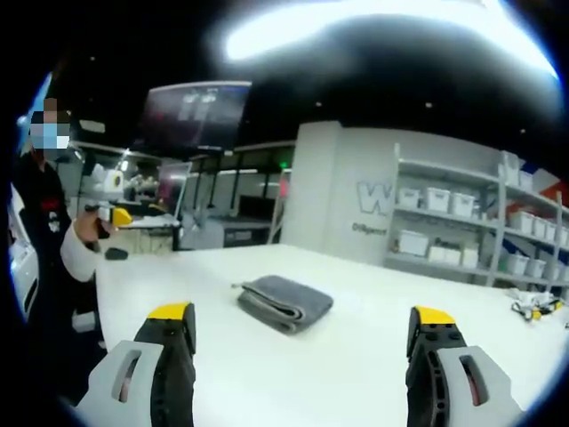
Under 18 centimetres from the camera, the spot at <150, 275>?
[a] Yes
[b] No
[b]
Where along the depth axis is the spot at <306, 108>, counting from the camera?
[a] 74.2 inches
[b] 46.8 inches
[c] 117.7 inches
[c]
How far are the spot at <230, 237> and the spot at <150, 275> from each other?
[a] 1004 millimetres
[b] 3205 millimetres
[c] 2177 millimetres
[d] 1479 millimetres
[c]
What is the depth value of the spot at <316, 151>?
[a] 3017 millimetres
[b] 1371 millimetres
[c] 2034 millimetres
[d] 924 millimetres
[a]
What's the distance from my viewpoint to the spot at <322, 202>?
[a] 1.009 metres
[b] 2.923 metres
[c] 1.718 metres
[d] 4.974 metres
[b]
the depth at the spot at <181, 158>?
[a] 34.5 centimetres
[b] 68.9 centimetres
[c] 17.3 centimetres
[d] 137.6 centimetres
[b]
